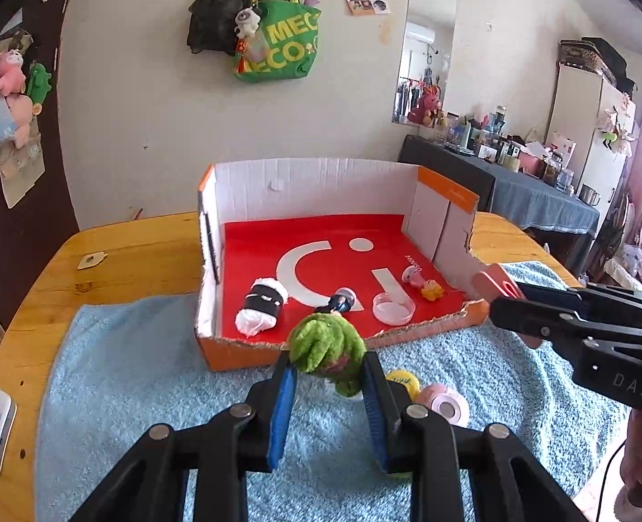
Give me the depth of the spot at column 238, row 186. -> About 0.328 meters.
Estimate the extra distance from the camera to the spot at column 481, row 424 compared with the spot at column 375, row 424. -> About 0.086 meters.
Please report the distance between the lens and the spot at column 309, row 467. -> About 0.143 meters.
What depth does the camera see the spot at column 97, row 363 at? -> About 0.178 meters.
